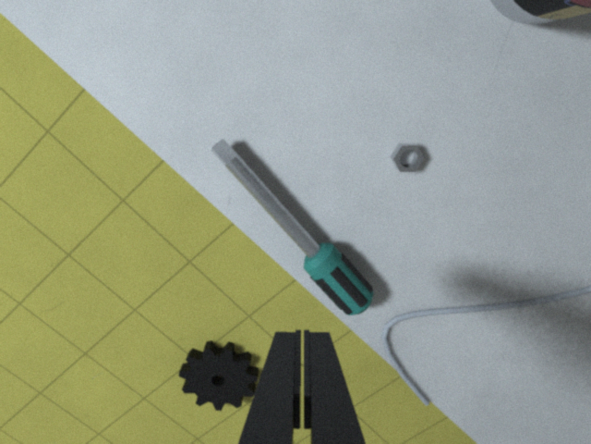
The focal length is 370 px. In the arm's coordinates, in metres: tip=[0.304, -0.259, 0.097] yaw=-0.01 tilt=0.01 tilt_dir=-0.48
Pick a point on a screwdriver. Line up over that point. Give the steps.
Screwdriver: at (318, 256)
Going straight down, the gripper lands at: (300, 236)
Offset right in the picture ≈ 0.009 m
Offset up in the picture ≈ -0.009 m
Picture right, in the arm's axes = (cos(yaw), sin(yaw)) = (cos(-0.01), sin(-0.01)) = (1.000, -0.010)
Picture up, in the arm's axes = (-sin(yaw), cos(yaw)) = (0.010, 1.000)
Move = offset right * picture right + offset up * picture up = 0.009 * (1.000, -0.010) + (-0.009) * (0.010, 1.000) = (0.009, -0.009) m
Target = tip + move = (0.304, -0.259) + (0.009, -0.009) = (0.313, -0.268) m
Distance to move = sqrt(0.009^2 + (-0.009)^2) = 0.013 m
Lined up before moving (within 0.02 m)? 0.013 < 0.02, so yes
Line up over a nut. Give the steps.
Nut: at (413, 163)
Going straight down, the gripper lands at: (300, 236)
Offset right in the picture ≈ 0.056 m
Offset up in the picture ≈ 0.035 m
Picture right, in the arm's axes = (cos(yaw), sin(yaw)) = (cos(-0.01), sin(-0.01)) = (1.000, -0.010)
Picture up, in the arm's axes = (-sin(yaw), cos(yaw)) = (0.010, 1.000)
Move = offset right * picture right + offset up * picture up = 0.056 * (1.000, -0.010) + 0.035 * (0.010, 1.000) = (0.056, 0.034) m
Target = tip + move = (0.304, -0.259) + (0.056, 0.034) = (0.360, -0.225) m
Distance to move = sqrt(0.056^2 + 0.034^2) = 0.066 m
Lined up before moving (within 0.02 m)? 0.066 >= 0.02, so no
